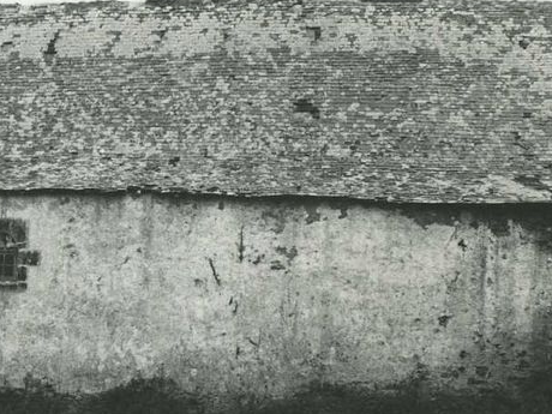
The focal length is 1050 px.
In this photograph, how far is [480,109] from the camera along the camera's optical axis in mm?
21237

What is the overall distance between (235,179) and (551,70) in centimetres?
713

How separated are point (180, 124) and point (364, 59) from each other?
4253 millimetres

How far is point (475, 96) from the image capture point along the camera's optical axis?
70.6 feet

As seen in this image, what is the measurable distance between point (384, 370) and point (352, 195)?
10.5 ft

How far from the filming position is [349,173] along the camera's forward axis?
1988cm

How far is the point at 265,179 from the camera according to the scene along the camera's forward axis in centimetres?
1972

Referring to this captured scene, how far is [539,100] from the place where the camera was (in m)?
21.4

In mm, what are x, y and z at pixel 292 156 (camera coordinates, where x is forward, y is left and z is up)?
(20274, -304, 973)

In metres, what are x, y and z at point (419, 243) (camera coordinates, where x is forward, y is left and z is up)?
(19.44, -2.59, -0.65)

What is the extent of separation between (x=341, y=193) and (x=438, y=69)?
4.39m

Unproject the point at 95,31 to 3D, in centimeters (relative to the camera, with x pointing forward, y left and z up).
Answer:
(2326, 406, 394)

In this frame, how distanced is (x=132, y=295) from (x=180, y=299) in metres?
0.90

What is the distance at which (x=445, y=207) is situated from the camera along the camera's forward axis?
767 inches

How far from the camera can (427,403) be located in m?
18.9

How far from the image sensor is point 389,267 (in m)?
19.4

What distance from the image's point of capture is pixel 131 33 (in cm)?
2317

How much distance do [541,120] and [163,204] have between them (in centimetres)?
759
